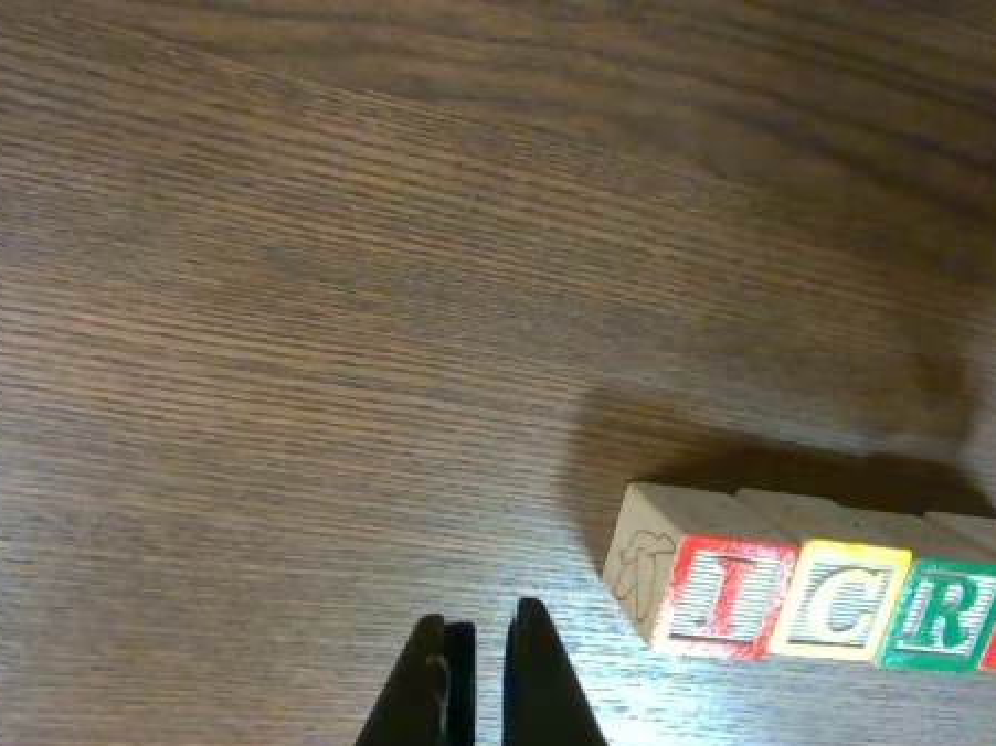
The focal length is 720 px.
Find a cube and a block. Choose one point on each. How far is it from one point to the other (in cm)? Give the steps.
Cube: pixel (831, 625), depth ≈ 16.5 cm
Block: pixel (698, 566), depth ≈ 15.5 cm
Difference in the image plane ≈ 3.8 cm
Depth difference = 16.5 - 15.5 = 1.0 cm
Distance = √(difference in the image plane² + depth difference²) = √(3.8² + 1.0²) = 3.9 cm
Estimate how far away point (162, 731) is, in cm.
17.7
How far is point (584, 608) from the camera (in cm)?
18.9
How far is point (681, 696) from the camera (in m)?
0.203
